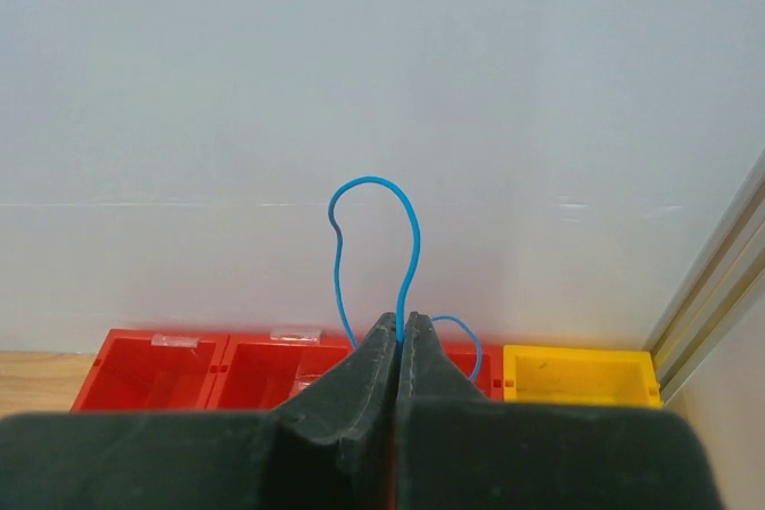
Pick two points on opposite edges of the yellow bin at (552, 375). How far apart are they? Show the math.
Actual size ≈ 12.1 cm
Opposite edges: (503, 372), (656, 379)
Size in pixels = √((656 − 503)² + (379 − 372)²) = 153 px
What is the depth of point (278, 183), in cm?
29.7
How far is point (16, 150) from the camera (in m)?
0.292
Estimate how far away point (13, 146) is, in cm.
28.9
